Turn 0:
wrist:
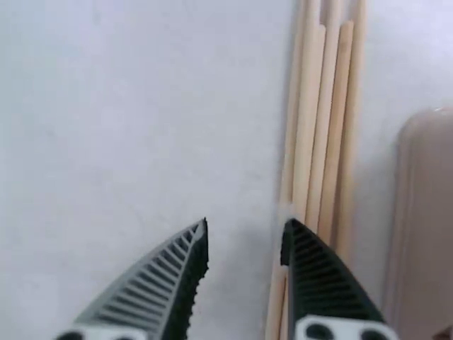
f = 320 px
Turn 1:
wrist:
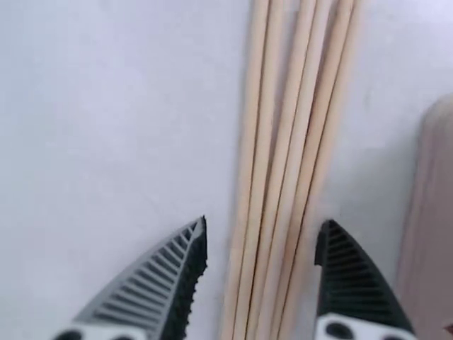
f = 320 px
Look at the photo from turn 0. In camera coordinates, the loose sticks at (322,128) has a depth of 140 millimeters.
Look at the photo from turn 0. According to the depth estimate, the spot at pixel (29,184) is 144 millimeters from the camera.
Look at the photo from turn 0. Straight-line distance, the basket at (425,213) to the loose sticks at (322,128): 53 millimeters.
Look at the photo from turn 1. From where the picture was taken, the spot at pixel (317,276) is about 143 millimeters away.
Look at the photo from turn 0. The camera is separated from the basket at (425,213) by 129 millimeters.
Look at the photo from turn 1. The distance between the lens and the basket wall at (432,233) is 130 millimeters.
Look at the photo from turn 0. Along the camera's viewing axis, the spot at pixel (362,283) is 143 millimeters out.
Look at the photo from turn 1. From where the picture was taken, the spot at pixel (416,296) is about 135 millimeters away.
